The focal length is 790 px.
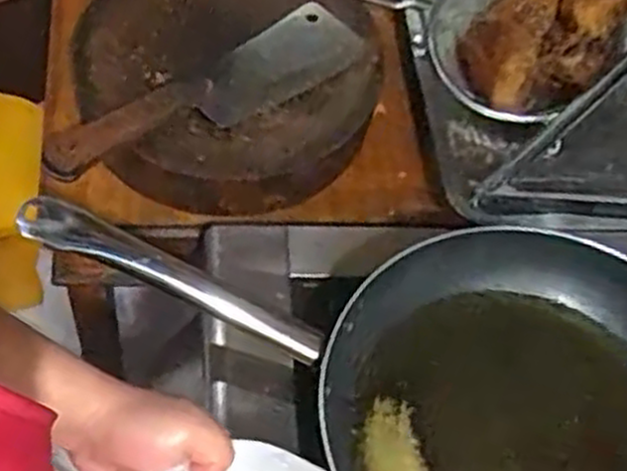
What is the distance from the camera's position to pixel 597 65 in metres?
0.859

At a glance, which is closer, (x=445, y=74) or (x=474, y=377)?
(x=474, y=377)

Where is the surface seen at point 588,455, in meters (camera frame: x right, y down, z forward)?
(0.200, 0.166, 0.624)

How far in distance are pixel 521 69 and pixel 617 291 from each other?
9.18 inches

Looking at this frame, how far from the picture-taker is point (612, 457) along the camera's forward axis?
622 mm

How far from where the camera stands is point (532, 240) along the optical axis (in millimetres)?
652

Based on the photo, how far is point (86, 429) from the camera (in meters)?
0.416

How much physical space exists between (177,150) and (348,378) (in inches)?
9.46

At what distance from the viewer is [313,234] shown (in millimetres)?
690

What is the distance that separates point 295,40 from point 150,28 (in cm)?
13.5

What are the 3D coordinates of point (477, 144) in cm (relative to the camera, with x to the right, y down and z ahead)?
(15.1, -8.4, 82.8)

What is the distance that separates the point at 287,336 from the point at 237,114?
0.223 metres

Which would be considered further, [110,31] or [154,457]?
[110,31]

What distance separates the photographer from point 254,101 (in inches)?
27.61

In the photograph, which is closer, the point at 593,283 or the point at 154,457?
the point at 154,457

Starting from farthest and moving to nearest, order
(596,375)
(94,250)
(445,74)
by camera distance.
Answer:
(445,74) → (596,375) → (94,250)

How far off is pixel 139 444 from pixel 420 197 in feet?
1.372

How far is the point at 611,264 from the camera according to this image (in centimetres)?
64.4

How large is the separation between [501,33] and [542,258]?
21.7 centimetres

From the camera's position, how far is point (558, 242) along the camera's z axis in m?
0.649

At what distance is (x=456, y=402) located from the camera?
648 mm

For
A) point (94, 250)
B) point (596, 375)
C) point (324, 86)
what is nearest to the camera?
point (94, 250)

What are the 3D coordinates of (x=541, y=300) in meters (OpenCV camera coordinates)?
(0.170, 0.053, 0.655)
